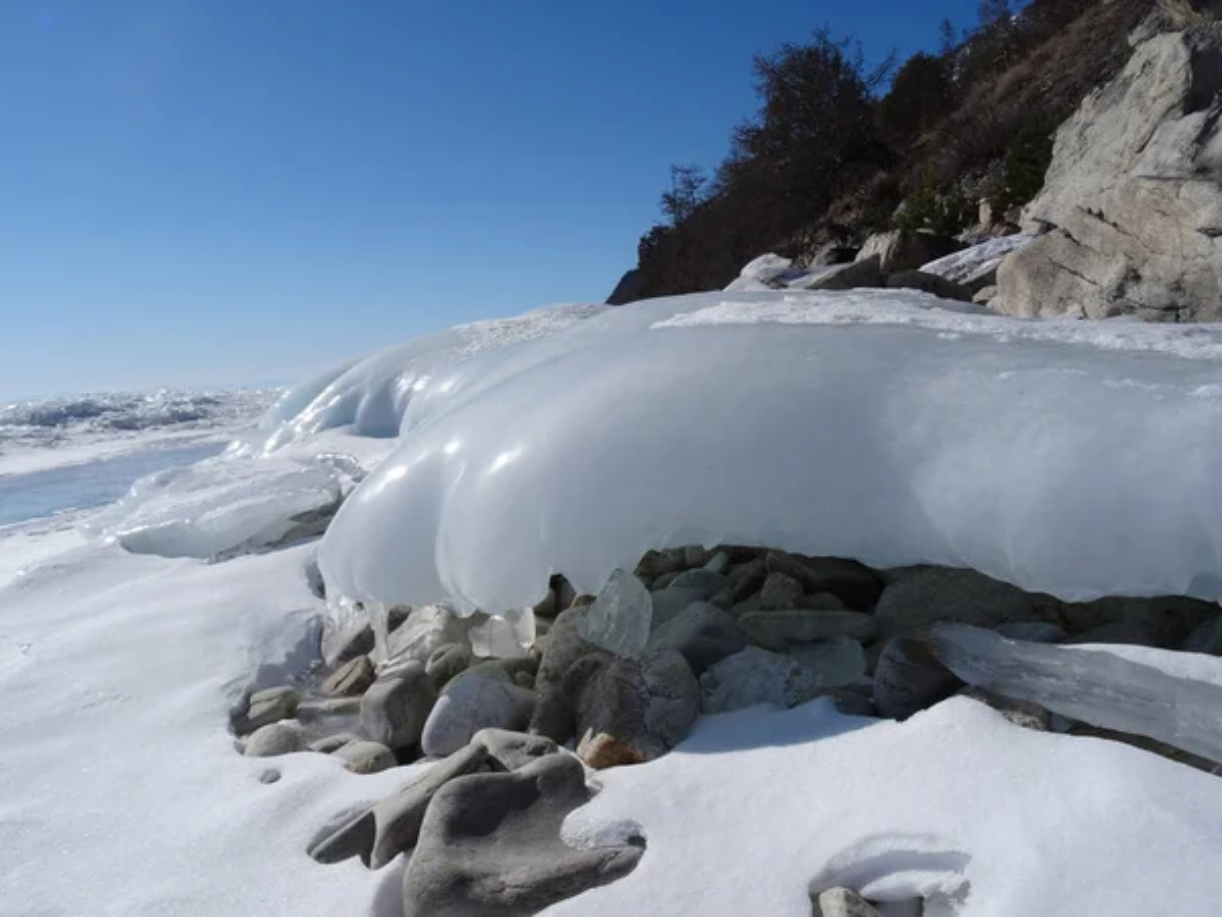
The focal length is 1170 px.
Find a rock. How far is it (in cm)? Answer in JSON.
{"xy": [956, 602], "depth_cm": 213.6}
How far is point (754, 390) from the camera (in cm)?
215.3
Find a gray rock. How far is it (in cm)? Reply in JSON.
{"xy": [396, 816], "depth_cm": 183.4}
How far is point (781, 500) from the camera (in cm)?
200.7
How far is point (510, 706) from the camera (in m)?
2.16
